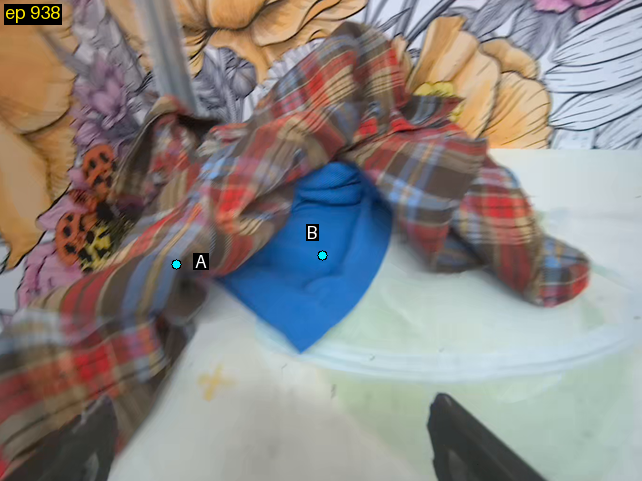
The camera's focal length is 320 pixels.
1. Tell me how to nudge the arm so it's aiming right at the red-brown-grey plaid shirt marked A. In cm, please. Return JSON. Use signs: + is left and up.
{"left_cm": 4.9, "up_cm": 0.1}
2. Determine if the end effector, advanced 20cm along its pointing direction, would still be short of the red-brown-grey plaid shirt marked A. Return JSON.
{"estimate": false}
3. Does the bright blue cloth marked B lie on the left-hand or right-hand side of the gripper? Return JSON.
{"estimate": "right"}
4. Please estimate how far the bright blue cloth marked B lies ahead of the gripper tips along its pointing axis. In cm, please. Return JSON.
{"estimate_cm": 17.8}
